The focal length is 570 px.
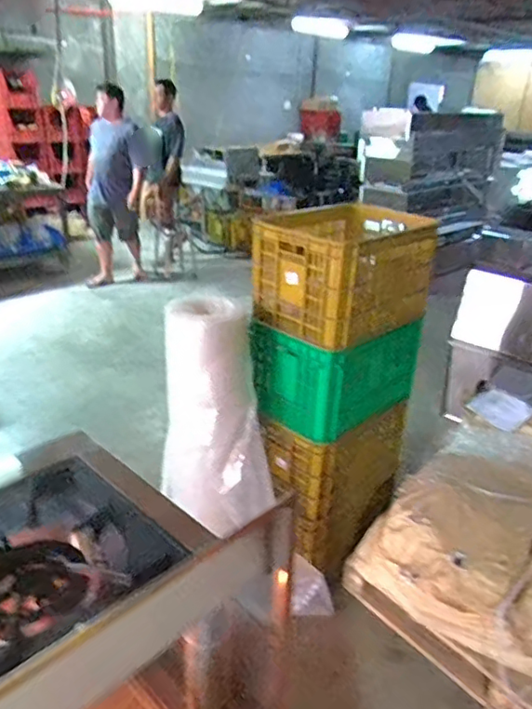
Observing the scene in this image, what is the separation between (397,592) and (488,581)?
0.319 metres

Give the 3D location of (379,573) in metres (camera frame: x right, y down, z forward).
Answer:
(0.342, 0.657, 1.709)

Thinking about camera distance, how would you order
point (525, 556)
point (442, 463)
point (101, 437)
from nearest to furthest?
point (525, 556) < point (442, 463) < point (101, 437)

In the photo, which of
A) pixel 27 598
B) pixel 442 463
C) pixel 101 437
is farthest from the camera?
pixel 101 437

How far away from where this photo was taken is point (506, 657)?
1.498 meters

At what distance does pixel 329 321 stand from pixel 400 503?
612 millimetres

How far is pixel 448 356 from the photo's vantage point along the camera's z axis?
284.1 centimetres

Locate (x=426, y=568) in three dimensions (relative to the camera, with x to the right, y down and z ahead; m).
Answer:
(0.437, 0.581, 1.553)

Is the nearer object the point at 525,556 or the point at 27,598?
the point at 27,598

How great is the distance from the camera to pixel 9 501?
2.502 ft

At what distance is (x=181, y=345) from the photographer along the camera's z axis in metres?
1.544

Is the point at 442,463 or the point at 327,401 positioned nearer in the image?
the point at 327,401

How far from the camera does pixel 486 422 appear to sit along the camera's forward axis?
6.655 feet

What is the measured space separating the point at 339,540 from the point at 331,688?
46.0 cm

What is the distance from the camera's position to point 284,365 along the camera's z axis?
167.6 centimetres

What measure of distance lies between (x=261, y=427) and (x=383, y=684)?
0.794m

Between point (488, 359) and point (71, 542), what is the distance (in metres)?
2.349

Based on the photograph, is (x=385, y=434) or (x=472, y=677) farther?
(x=385, y=434)

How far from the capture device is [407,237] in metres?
1.664

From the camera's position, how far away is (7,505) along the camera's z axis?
759 mm

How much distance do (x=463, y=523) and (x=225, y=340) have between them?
85.8cm

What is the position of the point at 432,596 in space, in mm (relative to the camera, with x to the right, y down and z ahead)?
(468, 679, 1598)

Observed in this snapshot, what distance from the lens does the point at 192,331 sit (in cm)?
151.4
